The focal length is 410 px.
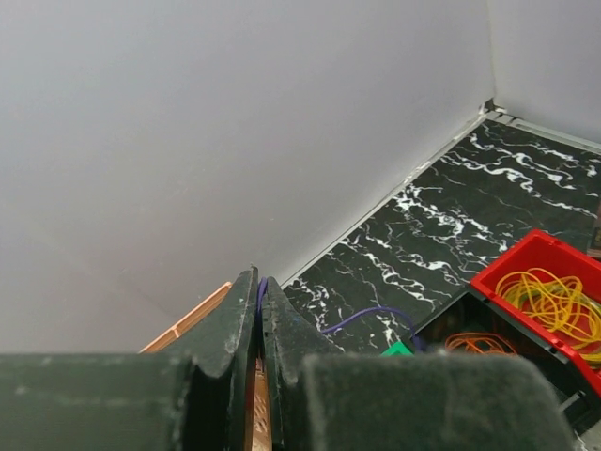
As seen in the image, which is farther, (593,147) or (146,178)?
(593,147)

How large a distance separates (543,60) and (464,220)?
30.4 centimetres

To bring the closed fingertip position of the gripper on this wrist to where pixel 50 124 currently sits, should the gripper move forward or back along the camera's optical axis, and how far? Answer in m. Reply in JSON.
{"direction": "forward", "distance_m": 0.339}

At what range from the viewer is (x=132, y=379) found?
3.1cm

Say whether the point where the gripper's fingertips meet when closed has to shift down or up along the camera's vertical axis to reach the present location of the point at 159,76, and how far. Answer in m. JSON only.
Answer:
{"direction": "up", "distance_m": 0.219}

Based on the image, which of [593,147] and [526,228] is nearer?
[526,228]

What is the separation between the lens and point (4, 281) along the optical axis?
54.2cm

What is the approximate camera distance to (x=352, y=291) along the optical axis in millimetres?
722

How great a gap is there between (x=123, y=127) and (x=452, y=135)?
63.8 cm

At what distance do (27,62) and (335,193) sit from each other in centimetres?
52.6

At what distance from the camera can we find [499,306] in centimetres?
52.7

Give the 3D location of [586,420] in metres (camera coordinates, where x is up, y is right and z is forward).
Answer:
(-0.223, 0.325, 0.487)

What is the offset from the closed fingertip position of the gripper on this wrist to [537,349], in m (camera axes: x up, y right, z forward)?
(-0.124, 0.289, 0.342)

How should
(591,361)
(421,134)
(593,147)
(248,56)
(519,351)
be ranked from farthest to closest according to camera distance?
(421,134), (593,147), (248,56), (519,351), (591,361)

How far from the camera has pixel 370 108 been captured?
2.402 feet

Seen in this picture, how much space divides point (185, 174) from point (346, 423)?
616 mm

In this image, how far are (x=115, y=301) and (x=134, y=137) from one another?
279 millimetres

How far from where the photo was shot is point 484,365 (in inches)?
1.36

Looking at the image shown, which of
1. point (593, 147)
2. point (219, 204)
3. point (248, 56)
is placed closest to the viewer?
point (248, 56)

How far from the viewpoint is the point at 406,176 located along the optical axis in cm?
83.9

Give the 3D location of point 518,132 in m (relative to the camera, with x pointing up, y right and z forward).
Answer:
(0.174, 0.409, 0.799)

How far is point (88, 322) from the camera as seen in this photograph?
2.106 ft

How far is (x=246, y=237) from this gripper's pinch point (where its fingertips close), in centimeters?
58.1

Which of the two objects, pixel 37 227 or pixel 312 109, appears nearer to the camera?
pixel 37 227

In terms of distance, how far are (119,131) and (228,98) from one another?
163 millimetres

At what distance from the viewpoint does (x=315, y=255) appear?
806 mm

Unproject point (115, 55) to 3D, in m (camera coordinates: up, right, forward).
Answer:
(0.214, -0.234, 0.491)
